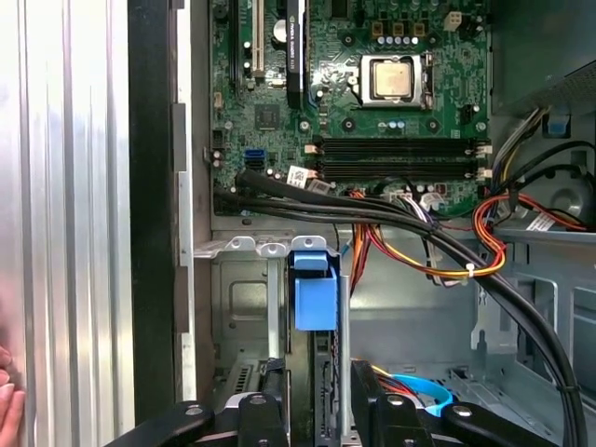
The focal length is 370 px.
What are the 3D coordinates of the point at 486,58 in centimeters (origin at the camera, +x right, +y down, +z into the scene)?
(17.0, -15.3, 32.9)

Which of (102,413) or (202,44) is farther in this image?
(102,413)

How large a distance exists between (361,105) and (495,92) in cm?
12.5

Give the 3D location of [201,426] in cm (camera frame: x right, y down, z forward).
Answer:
(-2.5, 5.1, 9.3)

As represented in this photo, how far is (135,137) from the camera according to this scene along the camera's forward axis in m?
0.16

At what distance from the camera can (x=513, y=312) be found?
0.24 meters

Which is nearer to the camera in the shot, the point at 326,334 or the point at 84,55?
the point at 326,334

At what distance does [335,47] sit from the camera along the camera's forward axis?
1.061 feet

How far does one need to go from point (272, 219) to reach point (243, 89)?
116 mm

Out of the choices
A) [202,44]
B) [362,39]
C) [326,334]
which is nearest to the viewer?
[326,334]

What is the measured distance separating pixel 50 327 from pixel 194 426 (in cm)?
32.3

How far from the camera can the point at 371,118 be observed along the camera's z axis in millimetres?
324

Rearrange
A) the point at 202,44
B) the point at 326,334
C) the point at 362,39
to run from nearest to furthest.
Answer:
the point at 326,334 → the point at 202,44 → the point at 362,39

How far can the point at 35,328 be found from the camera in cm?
33.8

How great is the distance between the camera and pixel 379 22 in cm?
32.0

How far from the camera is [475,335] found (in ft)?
0.95

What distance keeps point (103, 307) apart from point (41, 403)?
10.9 cm

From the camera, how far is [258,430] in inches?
3.31

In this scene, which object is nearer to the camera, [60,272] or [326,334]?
[326,334]

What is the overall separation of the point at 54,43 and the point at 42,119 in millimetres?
71

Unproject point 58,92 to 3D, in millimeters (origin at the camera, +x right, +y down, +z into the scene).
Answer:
(-220, -124, 334)

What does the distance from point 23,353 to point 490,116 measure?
48.6cm

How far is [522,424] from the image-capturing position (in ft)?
0.86
